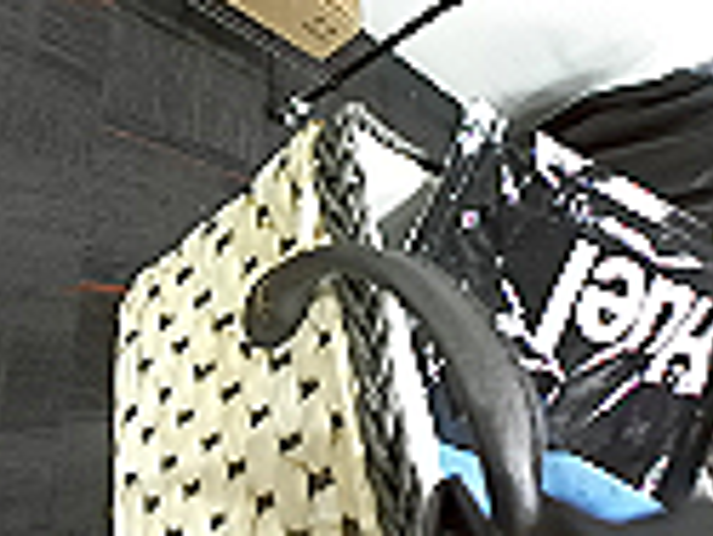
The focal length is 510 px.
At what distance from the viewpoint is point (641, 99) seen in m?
1.622

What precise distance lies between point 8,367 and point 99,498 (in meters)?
0.257

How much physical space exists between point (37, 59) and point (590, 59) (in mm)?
1650

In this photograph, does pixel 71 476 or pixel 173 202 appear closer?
pixel 71 476

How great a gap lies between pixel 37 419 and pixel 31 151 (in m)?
0.462

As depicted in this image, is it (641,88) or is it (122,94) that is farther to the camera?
(641,88)

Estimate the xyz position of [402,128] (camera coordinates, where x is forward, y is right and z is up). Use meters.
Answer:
(1.829, 0.165, 0.497)

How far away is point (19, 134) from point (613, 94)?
1662 millimetres

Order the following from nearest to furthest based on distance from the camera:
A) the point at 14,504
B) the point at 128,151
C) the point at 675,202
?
the point at 14,504 → the point at 128,151 → the point at 675,202

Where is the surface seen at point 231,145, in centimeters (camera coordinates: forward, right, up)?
(126.8, -30.3, 29.8)

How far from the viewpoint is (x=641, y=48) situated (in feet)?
5.601

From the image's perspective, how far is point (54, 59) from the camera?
1003mm

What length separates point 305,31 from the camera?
115.6cm

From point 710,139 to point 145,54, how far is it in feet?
4.918

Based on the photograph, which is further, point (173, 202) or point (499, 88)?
point (499, 88)

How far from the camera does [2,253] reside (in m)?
0.853

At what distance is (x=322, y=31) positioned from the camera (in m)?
1.154

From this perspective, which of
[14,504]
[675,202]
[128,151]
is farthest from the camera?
[675,202]

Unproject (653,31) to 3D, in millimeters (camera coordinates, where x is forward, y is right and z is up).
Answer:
(1634, 968, 773)

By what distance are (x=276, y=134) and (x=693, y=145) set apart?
1.191 m

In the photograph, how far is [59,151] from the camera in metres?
0.966

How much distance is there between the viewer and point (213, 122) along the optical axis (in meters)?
1.249

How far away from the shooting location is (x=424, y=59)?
1790 mm
